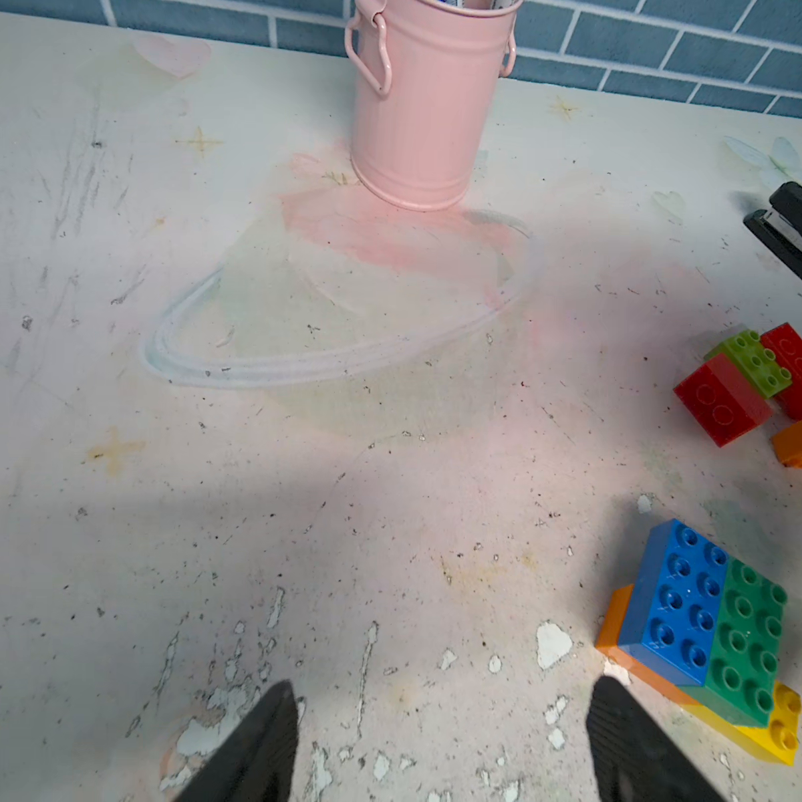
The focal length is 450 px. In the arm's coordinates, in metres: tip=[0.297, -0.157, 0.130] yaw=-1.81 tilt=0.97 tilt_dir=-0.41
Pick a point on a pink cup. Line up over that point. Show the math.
Pink cup: at (420, 118)
Spot straight below the gripper: (375, 681)
Gap right in the picture ≈ -0.001 m
Gap up in the picture ≈ 0.288 m
Picture right, in the arm's axes = (cos(yaw), sin(yaw)) = (cos(-1.81), sin(-1.81)) = (-0.237, -0.972)
Picture up, in the arm's axes = (-sin(yaw), cos(yaw)) = (0.972, -0.237)
Move = gap right * picture right + gap up * picture up = -0.001 * (-0.237, -0.972) + 0.288 * (0.972, -0.237) = (0.280, -0.067) m
Target = tip + move = (0.297, -0.157) + (0.280, -0.067) = (0.577, -0.224) m
Length of the move = sqrt(0.280^2 + (-0.067)^2) = 0.288 m
Lined up before moving (within 0.02 m)? 0.288 >= 0.02, so no
